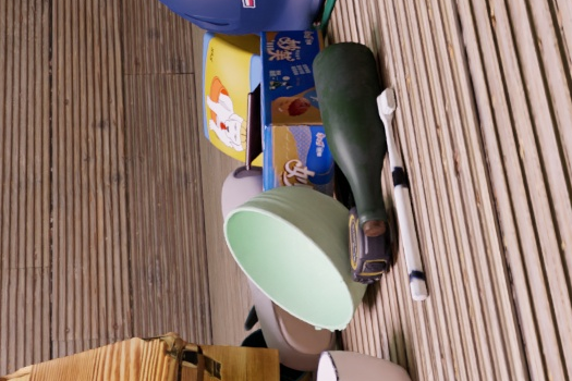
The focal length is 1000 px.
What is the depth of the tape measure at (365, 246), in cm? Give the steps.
Edge pixels: (353, 209), (359, 283)
Physical size across the view ≈ 6.2 cm
Apparent size = √((359 − 353)² + (283 − 209)²) = 74 px
Distance from the camera = focal length × physical size ÷ apparent size = 1000 × 6.2 ÷ 74 = 83.8 cm
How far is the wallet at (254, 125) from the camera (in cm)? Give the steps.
Edge pixels: (255, 86), (253, 168)
Physical size across the view ≈ 9.6 cm
Apparent size = √((255 − 253)² + (168 − 86)²) = 82 px
Distance from the camera = focal length × physical size ÷ apparent size = 1000 × 9.6 ÷ 82 = 117.1 cm
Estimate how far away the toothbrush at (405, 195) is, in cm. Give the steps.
Edge pixels: (383, 89), (419, 301)
Physical size across the view ≈ 16.9 cm
Apparent size = √((419 − 383)² + (301 − 89)²) = 215 px
Distance from the camera = focal length × physical size ÷ apparent size = 1000 × 16.9 ÷ 215 = 78.6 cm
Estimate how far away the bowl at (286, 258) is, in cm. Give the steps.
Edge pixels: (301, 184), (301, 320)
Physical size across the view ≈ 12.7 cm
Apparent size = 320 − 184 = 136 px
Distance from the camera = focal length × physical size ÷ apparent size = 1000 × 12.7 ÷ 136 = 93.4 cm
